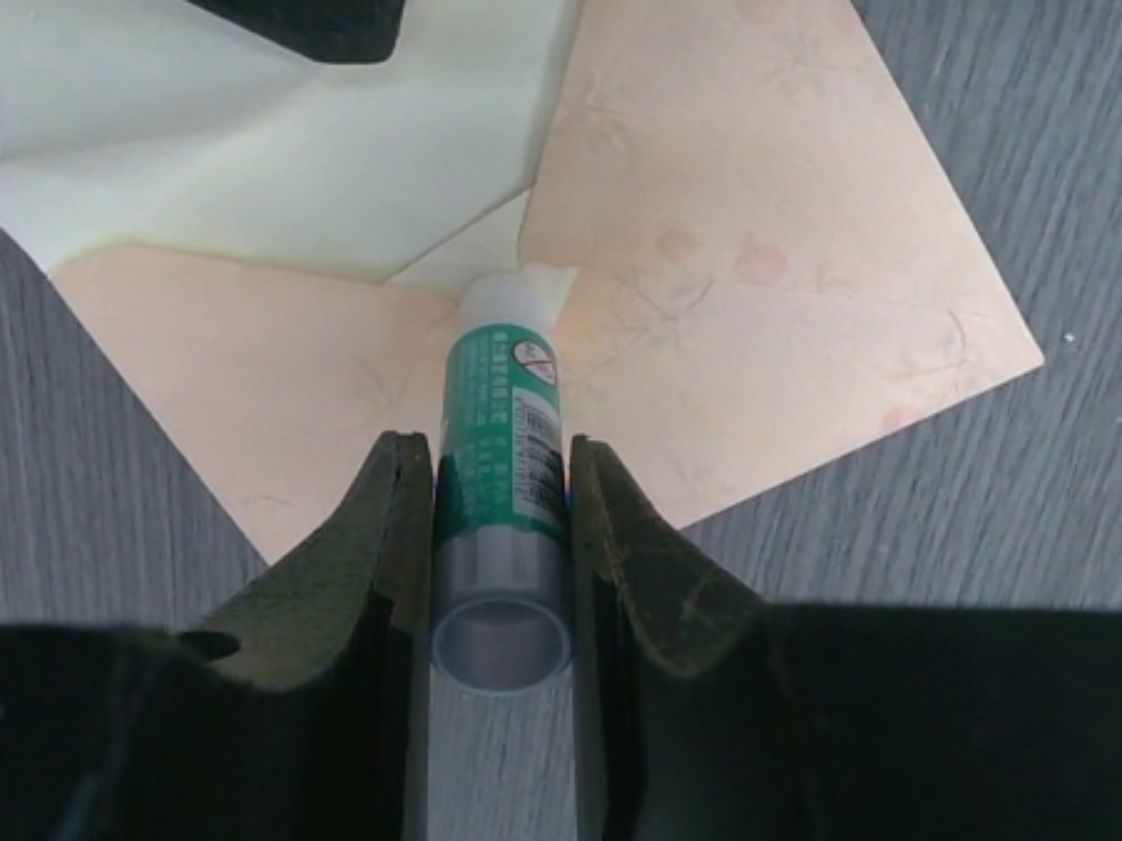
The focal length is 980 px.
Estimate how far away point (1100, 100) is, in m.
0.154
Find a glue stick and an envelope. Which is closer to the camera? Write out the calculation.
Glue stick: at (503, 561), depth ≈ 12.4 cm
Envelope: at (635, 105), depth ≈ 16.8 cm
Comparison: 12.4 < 16.8
Closer: glue stick
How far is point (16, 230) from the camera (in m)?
0.203
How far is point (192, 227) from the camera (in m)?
0.193
